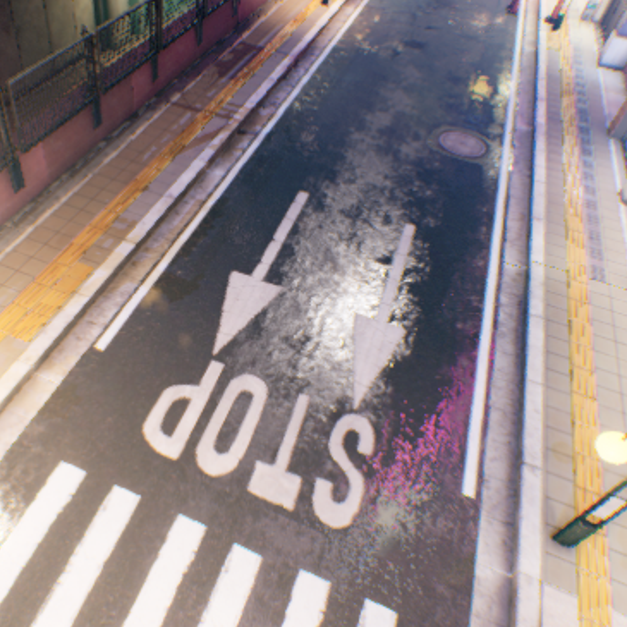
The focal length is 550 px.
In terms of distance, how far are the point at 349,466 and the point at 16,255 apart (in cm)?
588

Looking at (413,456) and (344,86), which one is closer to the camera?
(413,456)

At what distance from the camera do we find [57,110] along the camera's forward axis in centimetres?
915

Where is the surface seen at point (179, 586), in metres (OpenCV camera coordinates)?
(-1.43, 2.84, 5.71)

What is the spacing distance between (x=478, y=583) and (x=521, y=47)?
16.9m

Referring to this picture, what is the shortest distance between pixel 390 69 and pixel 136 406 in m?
12.5

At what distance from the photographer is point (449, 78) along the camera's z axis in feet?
51.2

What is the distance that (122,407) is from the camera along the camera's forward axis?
22.7ft

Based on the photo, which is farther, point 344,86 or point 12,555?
point 344,86

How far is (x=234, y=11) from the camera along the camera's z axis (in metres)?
14.5

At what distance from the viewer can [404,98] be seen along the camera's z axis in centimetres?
1433

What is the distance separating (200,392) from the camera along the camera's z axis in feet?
24.0

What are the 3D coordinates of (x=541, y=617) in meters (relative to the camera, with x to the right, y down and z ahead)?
(2.26, 3.09, 6.14)

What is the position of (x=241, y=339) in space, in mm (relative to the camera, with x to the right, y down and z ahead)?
(-1106, 370, 8066)

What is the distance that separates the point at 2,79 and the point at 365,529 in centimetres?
2267

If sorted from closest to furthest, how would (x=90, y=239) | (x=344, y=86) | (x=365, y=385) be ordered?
(x=365, y=385), (x=90, y=239), (x=344, y=86)

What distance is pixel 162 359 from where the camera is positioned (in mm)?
7542

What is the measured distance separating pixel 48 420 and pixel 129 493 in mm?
1460

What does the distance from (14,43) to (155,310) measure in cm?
1920

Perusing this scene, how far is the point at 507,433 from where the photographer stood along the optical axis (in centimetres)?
785

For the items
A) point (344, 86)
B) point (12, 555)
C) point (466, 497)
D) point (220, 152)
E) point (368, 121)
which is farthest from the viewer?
point (344, 86)

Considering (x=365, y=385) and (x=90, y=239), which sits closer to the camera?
(x=365, y=385)

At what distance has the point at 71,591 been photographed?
17.9ft
